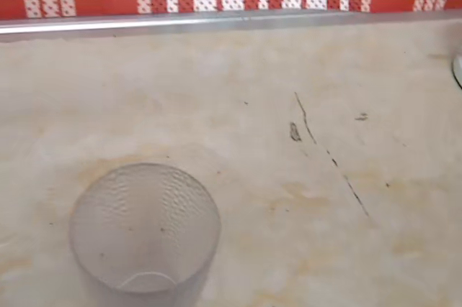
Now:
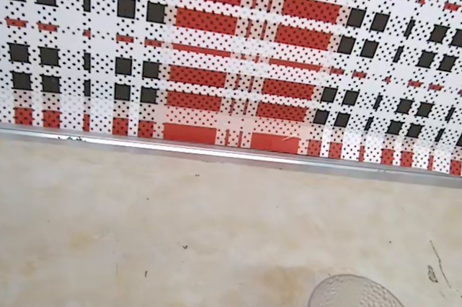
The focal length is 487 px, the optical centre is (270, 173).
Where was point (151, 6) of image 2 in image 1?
out of view
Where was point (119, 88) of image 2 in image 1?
out of view
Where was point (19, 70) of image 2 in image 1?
out of view
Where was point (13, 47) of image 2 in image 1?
out of view
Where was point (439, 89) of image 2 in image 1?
out of view
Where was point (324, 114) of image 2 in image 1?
out of view
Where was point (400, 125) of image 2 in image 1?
out of view
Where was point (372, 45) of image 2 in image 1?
out of view
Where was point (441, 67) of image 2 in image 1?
out of view
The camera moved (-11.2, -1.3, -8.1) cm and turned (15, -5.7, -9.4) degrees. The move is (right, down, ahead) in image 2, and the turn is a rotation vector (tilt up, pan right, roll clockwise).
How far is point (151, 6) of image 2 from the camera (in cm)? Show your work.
In image 1: out of view, so can't triangulate
Depth by eye ≈ 52.6 cm
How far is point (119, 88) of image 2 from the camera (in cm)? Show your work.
In image 1: out of view, so can't triangulate
Depth by eye ≈ 58.2 cm
